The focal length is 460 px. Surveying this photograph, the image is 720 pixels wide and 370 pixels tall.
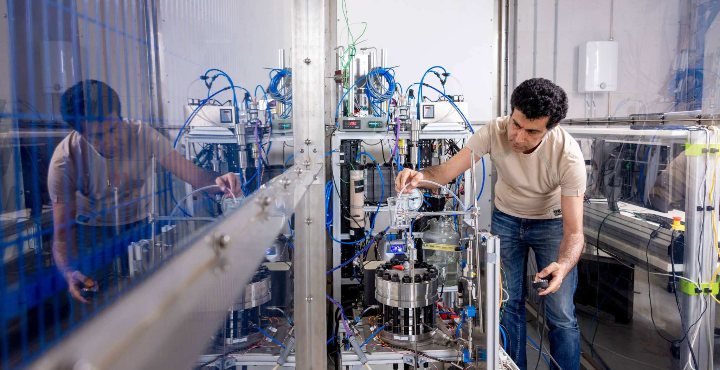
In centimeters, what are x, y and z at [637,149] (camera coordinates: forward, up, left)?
(235, 18, -140)

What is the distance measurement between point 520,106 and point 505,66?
207 centimetres

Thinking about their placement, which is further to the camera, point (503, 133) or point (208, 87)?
point (503, 133)

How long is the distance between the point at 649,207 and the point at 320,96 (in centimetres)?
177

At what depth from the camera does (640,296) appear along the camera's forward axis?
7.95ft

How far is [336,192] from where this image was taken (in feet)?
9.45

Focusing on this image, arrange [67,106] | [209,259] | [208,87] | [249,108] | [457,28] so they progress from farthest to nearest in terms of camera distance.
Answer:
[457,28] > [249,108] > [208,87] > [209,259] > [67,106]

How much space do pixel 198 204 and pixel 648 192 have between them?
8.01 ft

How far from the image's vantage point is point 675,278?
201 centimetres

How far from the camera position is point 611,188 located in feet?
8.63

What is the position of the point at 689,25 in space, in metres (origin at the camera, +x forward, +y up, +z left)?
(2.16, 0.74, -1.53)

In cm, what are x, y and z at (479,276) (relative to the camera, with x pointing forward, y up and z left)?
(174, -34, -45)

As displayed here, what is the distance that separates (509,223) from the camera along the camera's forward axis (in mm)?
2338

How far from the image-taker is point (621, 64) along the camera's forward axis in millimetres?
2697

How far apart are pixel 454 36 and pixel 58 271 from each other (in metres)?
3.86

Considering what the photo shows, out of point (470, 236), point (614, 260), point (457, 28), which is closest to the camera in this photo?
point (470, 236)

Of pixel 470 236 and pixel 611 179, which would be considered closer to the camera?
pixel 470 236

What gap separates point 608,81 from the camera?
9.33ft

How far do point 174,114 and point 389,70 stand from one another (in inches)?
123

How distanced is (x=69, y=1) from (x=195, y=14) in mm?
252

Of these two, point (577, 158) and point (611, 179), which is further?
point (611, 179)

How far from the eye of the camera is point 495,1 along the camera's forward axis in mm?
3777

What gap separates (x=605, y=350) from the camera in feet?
8.87
